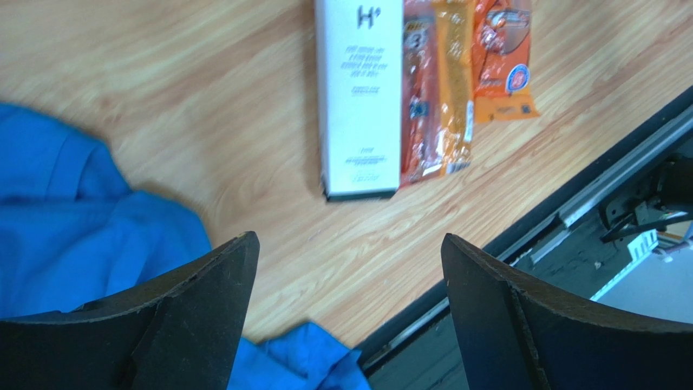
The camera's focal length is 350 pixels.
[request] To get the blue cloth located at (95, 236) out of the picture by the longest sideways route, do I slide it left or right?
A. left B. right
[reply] B.
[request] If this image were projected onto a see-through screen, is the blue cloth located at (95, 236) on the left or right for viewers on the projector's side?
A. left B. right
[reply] A.
